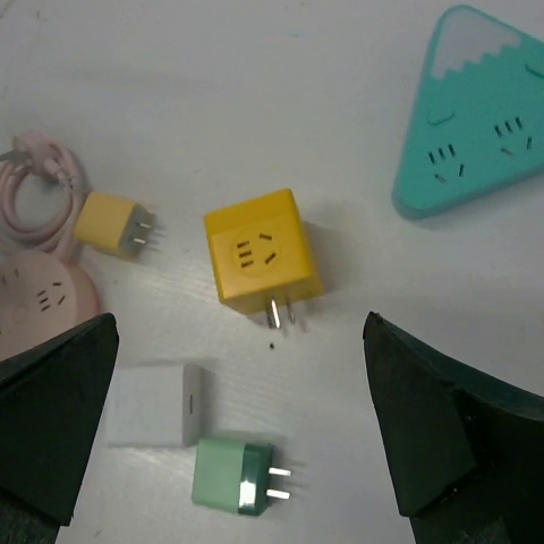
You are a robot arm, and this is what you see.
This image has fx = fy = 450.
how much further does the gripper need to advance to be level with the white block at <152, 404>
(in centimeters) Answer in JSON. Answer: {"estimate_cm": 3.7}
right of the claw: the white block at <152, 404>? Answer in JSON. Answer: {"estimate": false}
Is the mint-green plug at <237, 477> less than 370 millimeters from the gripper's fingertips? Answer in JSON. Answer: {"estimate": true}
